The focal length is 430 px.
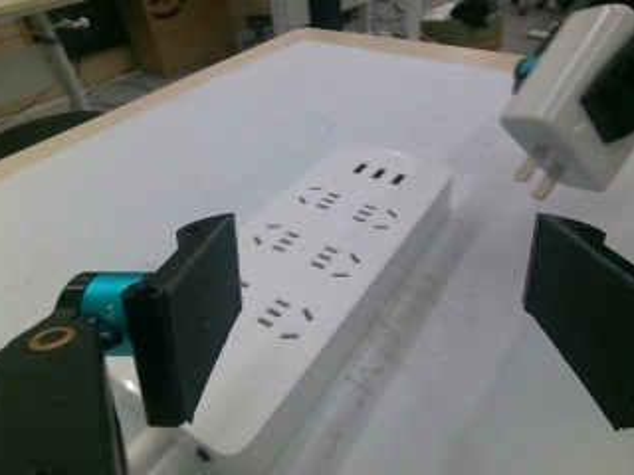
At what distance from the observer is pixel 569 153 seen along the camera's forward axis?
14.7 centimetres

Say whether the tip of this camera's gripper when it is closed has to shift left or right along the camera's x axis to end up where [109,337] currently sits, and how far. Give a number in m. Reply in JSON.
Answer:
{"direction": "left", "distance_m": 0.054}

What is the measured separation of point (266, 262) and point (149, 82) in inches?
100.06

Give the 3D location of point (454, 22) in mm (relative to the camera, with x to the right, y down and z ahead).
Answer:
(652, -1018, 1987)

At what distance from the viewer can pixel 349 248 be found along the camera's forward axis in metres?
0.228

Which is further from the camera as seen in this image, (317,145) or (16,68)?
(16,68)

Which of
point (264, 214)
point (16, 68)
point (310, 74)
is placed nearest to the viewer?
point (264, 214)

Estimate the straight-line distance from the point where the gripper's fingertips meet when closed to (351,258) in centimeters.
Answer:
11.0

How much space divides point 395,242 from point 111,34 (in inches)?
106.36

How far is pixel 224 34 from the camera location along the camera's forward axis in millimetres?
2623

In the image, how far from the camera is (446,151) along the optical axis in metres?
0.352

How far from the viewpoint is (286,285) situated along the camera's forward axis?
0.694ft

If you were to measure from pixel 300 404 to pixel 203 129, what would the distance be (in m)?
0.310

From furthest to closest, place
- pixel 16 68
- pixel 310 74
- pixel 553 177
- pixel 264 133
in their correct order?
pixel 16 68 → pixel 310 74 → pixel 264 133 → pixel 553 177

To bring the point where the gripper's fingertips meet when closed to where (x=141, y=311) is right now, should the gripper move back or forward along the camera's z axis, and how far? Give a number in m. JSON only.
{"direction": "back", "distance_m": 0.040}

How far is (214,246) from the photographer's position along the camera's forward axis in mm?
93

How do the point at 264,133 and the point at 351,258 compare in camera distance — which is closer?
the point at 351,258

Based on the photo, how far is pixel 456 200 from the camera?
0.300 m

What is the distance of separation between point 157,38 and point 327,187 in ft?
8.013

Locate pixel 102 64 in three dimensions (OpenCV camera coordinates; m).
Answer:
(-1.171, -0.948, 2.417)

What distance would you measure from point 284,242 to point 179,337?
0.531 ft

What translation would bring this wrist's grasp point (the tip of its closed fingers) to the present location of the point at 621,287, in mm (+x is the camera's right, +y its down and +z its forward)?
(36, 1, -41)

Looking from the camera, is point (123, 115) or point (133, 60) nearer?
point (123, 115)

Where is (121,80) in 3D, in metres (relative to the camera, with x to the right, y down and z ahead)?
(-1.100, -0.892, 2.497)

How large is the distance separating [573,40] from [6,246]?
1.153ft

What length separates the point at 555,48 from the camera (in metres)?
0.152

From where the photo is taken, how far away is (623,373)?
7.2 centimetres
